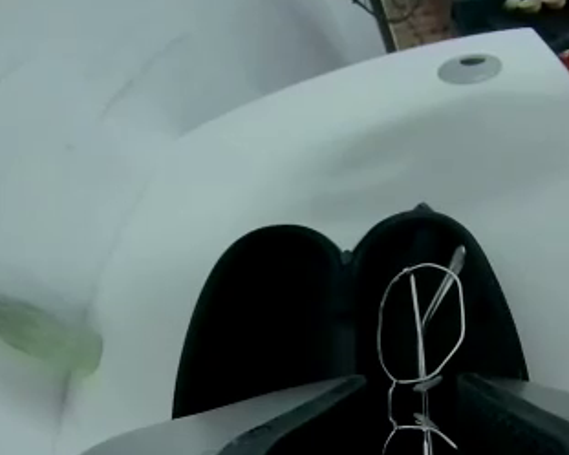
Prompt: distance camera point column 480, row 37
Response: 23.3 centimetres.

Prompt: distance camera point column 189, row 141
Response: 50.8 centimetres.

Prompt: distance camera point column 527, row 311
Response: 9.0 centimetres.

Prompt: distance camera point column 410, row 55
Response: 28.1 centimetres.

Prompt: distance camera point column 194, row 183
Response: 37.8 centimetres.

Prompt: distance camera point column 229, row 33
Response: 67.8 centimetres.

